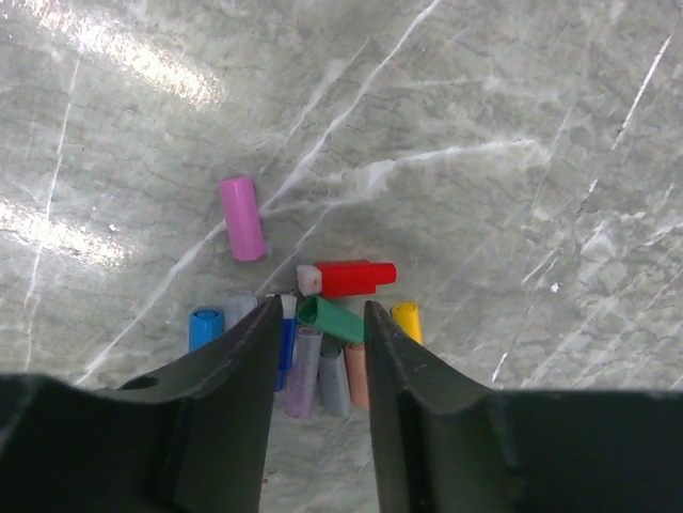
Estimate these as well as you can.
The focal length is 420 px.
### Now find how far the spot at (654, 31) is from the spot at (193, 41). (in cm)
21.7 centimeters.

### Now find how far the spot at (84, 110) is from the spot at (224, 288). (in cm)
7.8 centimeters.

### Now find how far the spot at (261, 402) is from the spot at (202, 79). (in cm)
11.0 centimeters.

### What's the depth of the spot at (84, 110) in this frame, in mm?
137 millimeters.

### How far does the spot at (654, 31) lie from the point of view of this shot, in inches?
8.0 inches.

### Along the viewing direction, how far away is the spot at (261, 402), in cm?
11.1 centimeters.

